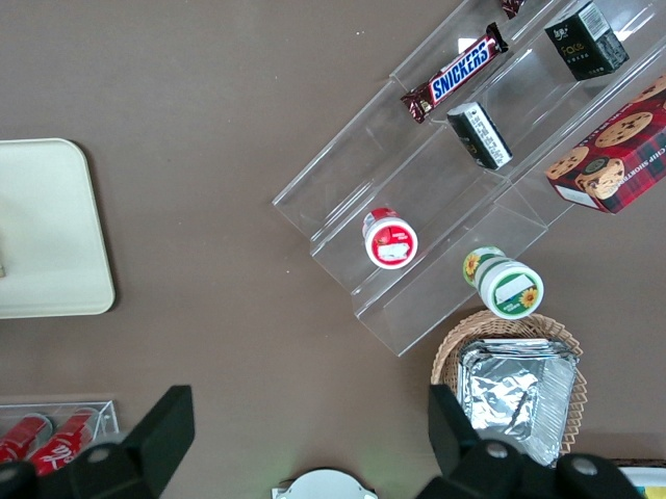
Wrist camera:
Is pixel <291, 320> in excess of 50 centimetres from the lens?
Yep
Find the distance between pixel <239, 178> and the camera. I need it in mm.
567 millimetres or so.
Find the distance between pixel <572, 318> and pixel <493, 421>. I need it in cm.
They're about 19.6 centimetres apart.
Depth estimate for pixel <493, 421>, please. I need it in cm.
About 61.7 centimetres from the camera.
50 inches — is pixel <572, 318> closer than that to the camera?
Yep
